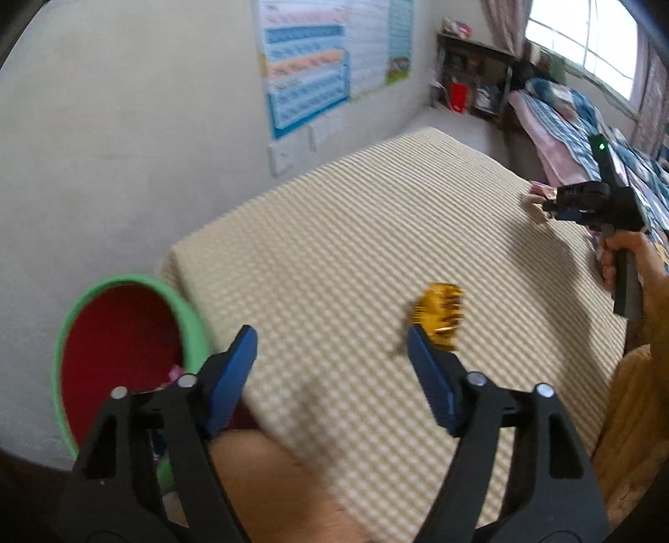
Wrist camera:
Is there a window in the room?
Yes, at the top right.
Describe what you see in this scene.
A gripper's two dark jaws with blue pads reach over a surface covered in a checked beige cloth, where a shiny gold wrapper lies. A round bin with a green rim stands to the left, and a hand on the right holds another black device. Behind them are a plain wall with printed sheets on it, a bed with patterned bedding and a bright window.
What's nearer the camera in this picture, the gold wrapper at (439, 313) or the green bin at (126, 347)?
The gold wrapper.
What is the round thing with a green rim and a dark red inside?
It is an open bin or bucket.
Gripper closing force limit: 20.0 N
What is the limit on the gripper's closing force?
20.0 N
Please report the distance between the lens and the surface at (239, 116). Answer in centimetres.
44.7 centimeters.
